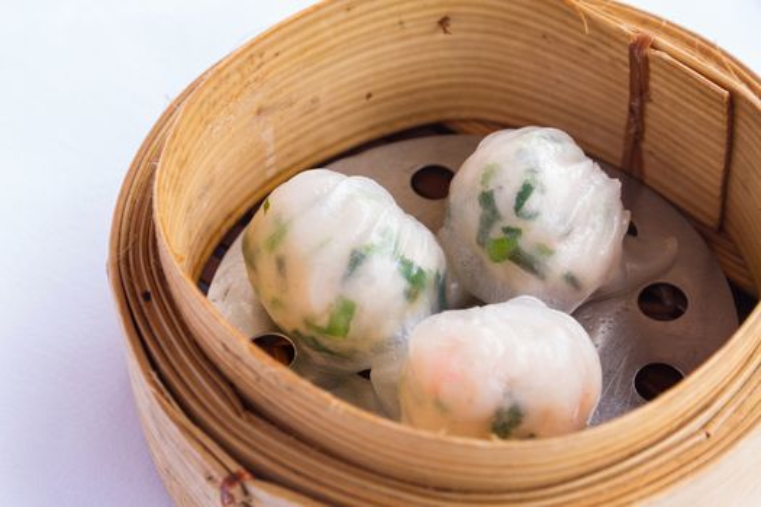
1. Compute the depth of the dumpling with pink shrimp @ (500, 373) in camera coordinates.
16.9 inches
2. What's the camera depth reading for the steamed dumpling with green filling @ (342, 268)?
17.8 inches
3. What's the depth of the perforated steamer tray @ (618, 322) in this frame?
19.4 inches
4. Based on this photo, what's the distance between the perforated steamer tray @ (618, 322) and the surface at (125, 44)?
7.6 inches
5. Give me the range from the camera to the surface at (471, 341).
17.0 inches
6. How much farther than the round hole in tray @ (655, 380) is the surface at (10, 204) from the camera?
3.0 inches
